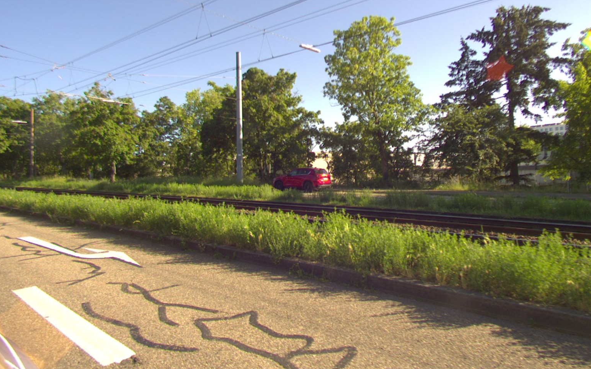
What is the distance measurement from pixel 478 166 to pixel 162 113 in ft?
168

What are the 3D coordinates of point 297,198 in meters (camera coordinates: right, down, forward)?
(0.09, 0.60, 16.70)

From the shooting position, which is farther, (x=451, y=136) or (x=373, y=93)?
(x=373, y=93)

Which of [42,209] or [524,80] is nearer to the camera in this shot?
[42,209]

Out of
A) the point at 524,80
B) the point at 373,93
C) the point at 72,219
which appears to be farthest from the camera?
the point at 524,80

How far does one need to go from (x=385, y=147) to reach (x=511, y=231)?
2188 centimetres

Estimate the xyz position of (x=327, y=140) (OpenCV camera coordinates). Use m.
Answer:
(3.23, -4.30, 38.34)

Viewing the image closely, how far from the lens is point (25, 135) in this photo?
2528 inches

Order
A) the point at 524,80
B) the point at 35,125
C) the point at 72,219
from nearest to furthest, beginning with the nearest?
the point at 72,219
the point at 524,80
the point at 35,125

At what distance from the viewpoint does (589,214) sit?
953cm

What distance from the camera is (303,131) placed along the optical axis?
3310 centimetres

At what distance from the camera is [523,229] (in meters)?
8.39

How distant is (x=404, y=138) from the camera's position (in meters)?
28.4

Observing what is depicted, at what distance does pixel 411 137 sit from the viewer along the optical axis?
28.9 m

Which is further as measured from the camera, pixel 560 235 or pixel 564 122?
pixel 564 122

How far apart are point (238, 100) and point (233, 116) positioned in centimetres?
382

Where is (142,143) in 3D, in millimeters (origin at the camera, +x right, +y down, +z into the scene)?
(-21917, -5858, 56490)

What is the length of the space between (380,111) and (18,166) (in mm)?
66184

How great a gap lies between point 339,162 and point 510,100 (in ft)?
51.8

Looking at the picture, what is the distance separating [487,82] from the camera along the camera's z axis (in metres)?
32.6

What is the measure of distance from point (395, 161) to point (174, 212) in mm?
24660

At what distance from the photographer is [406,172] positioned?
1214 inches

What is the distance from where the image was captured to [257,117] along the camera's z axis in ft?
121
